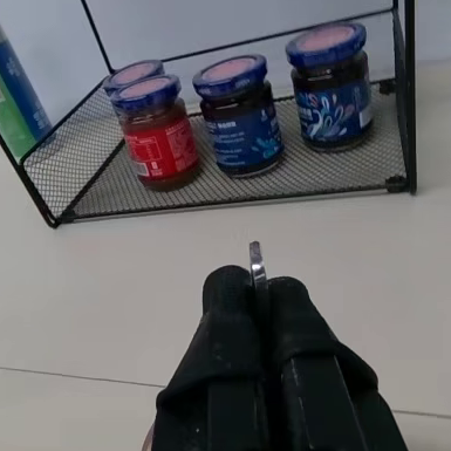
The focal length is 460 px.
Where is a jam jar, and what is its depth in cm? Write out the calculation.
Pixel: (327, 57)
Endpoints: (324, 25), (334, 149)
Span in pixels = √((334 - 324)² + (149 - 25)²) = 124 px
Physical span ≈ 9.3 cm
Distance = focal length · physical span / span in pixels = 460 · 9.3 / 124 = 34.5 cm
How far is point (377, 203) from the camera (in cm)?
30.4
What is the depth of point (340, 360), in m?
0.069
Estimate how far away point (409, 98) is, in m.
0.261
